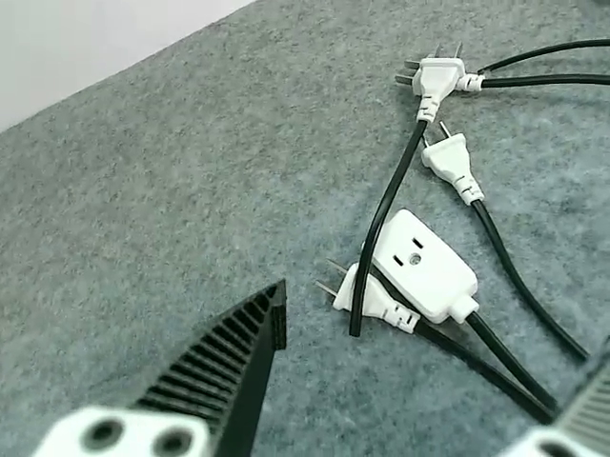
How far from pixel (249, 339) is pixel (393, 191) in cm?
Approximately 12.4 centimetres.
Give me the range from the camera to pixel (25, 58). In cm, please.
Approximately 37.3 centimetres.
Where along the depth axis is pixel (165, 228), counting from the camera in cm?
Approximately 28.3 centimetres.
